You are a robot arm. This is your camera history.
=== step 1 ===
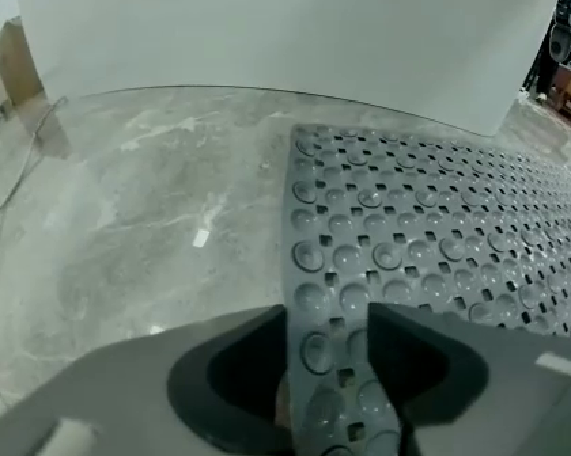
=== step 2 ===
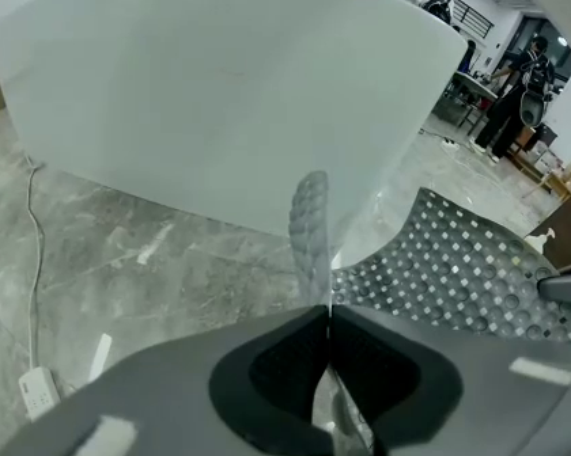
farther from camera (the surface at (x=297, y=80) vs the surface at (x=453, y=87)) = The surface at (x=453, y=87)
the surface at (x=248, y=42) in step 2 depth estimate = 0.23 metres
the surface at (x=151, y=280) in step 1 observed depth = 0.13 metres
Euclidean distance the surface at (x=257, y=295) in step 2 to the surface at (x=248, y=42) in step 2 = 0.49 metres
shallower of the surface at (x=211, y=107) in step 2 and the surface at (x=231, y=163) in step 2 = The surface at (x=211, y=107) in step 2
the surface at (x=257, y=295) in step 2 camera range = 0.48 metres
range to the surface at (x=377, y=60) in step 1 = 0.23 metres
